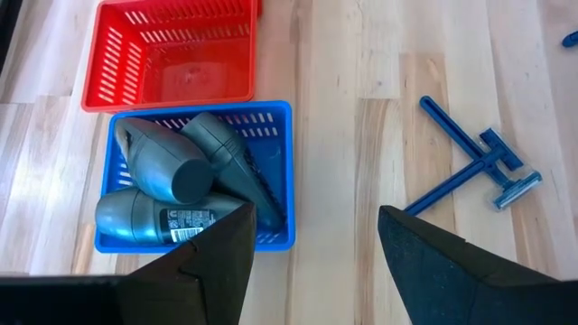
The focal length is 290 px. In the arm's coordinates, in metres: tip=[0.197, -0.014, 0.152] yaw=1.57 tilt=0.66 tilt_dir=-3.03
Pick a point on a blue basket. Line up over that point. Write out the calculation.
Blue basket: pixel (259, 118)
Spot straight below the gripper: (319, 241)
Gap right in the picture ~ -0.049 m
Gap up in the picture ~ 0.101 m
Picture right, in the arm's axes = (cos(yaw), sin(yaw)) = (cos(1.57), sin(1.57)) = (0.001, 1.000)
Picture up, in the arm's axes = (-sin(yaw), cos(yaw)) = (-1.000, 0.001)
Move = gap right * picture right + gap up * picture up = -0.049 * (0.001, 1.000) + 0.101 * (-1.000, 0.001) = (-0.101, -0.049) m
New position = tip + move = (0.197, -0.014) + (-0.101, -0.049) = (0.096, -0.063) m
Distance to move = sqrt((-0.101)**2 + (-0.049)**2) = 0.112 m
Lined up to begin with (within 0.02 m)? 0.112 >= 0.02, so no
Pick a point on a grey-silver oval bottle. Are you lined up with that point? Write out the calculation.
Grey-silver oval bottle: pixel (143, 220)
Spot straight below the gripper: (319, 241)
Gap right in the picture ~ -0.125 m
Gap up in the picture ~ 0.010 m
Picture right, in the arm's axes = (cos(yaw), sin(yaw)) = (cos(1.57), sin(1.57)) = (0.001, 1.000)
Picture up, in the arm's axes = (-sin(yaw), cos(yaw)) = (-1.000, 0.001)
Move = gap right * picture right + gap up * picture up = -0.125 * (0.001, 1.000) + 0.010 * (-1.000, 0.001) = (-0.010, -0.125) m
New position = tip + move = (0.197, -0.014) + (-0.010, -0.125) = (0.187, -0.139) m
Distance to move = sqrt((-0.010)**2 + (-0.125)**2) = 0.125 m
Lined up (within 0.02 m)? 0.125 >= 0.02, so no
